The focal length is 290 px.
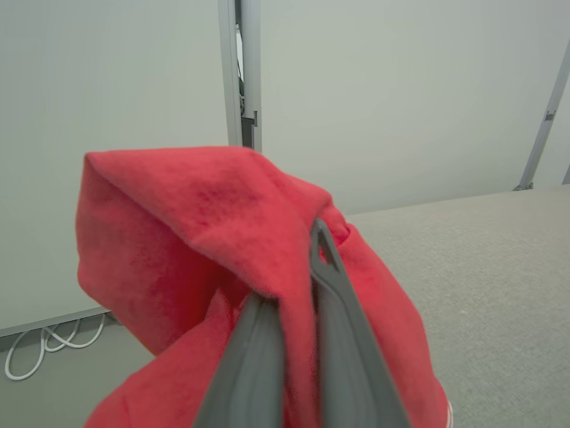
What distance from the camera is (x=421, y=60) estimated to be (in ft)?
2.33

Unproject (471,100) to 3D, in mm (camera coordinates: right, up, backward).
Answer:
(560, 342, -826)

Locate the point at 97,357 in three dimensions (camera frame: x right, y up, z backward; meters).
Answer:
(-0.422, -0.323, -0.670)

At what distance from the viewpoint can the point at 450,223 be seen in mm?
441

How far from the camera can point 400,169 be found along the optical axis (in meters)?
0.85

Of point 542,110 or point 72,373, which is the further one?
point 542,110

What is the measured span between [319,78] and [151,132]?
373 millimetres

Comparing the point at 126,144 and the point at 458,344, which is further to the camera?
the point at 126,144

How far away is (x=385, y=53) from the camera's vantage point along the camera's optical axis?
673mm

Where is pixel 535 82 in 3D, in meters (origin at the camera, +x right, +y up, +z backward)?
(0.840, 0.443, -0.887)

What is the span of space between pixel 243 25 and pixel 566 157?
1.22m

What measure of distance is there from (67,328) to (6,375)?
141 millimetres

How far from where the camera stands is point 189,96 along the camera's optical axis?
576 mm

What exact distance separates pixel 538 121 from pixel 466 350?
3.826 ft

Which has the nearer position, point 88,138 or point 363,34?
point 88,138

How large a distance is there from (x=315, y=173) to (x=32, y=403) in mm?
769

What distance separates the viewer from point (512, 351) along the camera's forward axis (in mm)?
234

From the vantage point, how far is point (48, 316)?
0.67m

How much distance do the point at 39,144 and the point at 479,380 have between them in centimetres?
70.9

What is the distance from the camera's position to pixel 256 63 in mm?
592

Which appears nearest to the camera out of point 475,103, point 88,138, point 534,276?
point 534,276

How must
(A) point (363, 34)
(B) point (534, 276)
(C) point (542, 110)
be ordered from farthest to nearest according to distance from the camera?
1. (C) point (542, 110)
2. (A) point (363, 34)
3. (B) point (534, 276)

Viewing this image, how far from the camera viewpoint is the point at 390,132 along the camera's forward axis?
777 mm
